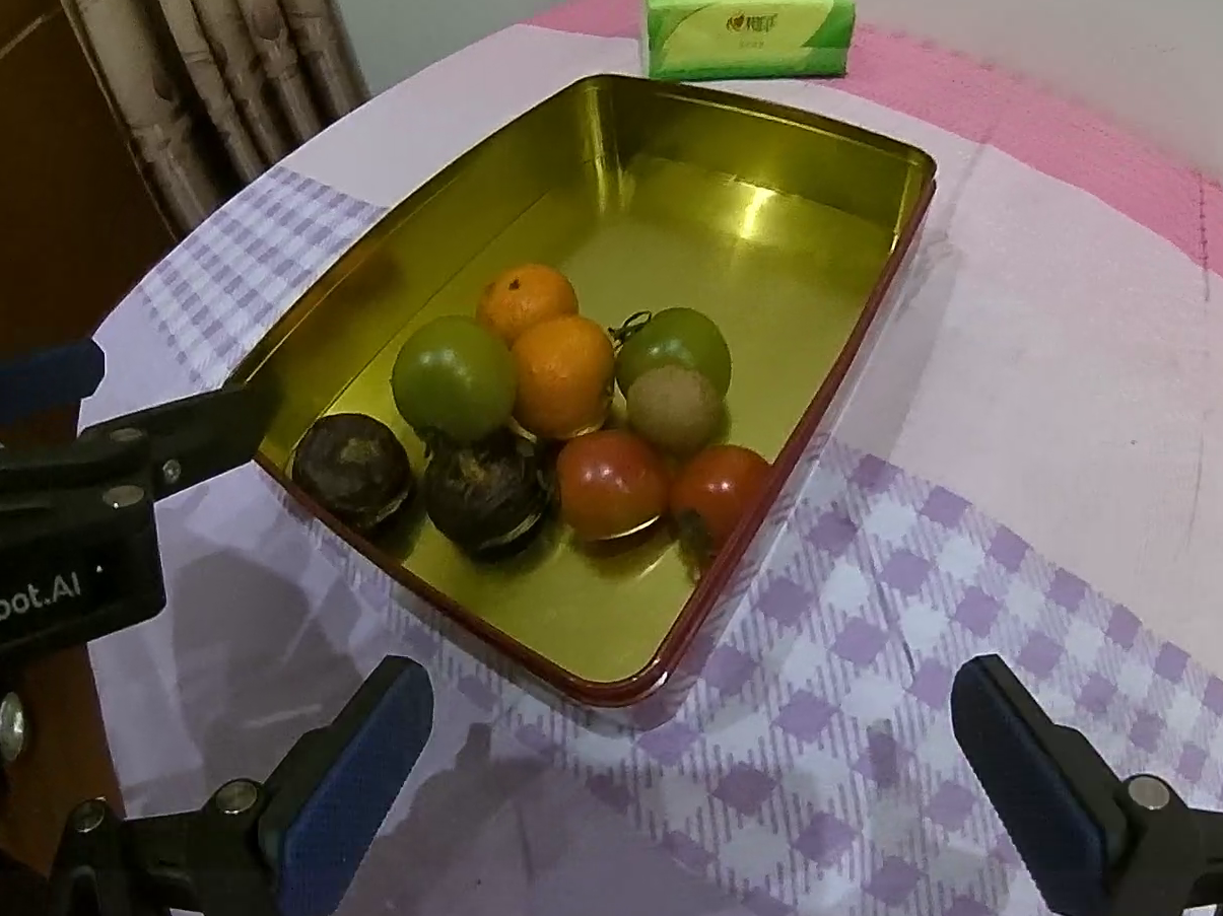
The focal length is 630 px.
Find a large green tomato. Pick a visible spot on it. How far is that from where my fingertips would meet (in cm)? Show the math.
Where the fingertips would meet: pixel (699, 650), depth ~ 12.9 cm
Large green tomato: pixel (682, 338), depth ~ 18.7 cm
Ahead = object depth - fingertip depth = 18.7 - 12.9 = 5.8 cm
Right of the fingertips ~ -0.5 cm
Down from the fingertips ~ -7.9 cm
Distance = sqrt(ahead**2 + right**2 + down**2) = sqrt(5.8**2 + (-0.5)**2 + (-7.9)**2) = 9.8 cm
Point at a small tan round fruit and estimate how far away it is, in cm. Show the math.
Pixel: (676, 407)
Edges: (642, 375), (708, 441)
Size in pixels = sqrt((708 - 642)**2 + (441 - 375)**2) = 93 px
Physical size ~ 2.6 cm
Depth = focal length * physical size / size in pixels = 630 * 2.6 / 93 = 17.6 cm
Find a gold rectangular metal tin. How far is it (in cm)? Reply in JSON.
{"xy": [772, 219], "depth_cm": 26.0}
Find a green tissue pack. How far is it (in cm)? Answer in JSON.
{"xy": [716, 21], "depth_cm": 30.6}
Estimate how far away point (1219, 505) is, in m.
0.18
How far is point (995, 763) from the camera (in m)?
0.09
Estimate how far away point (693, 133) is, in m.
0.26
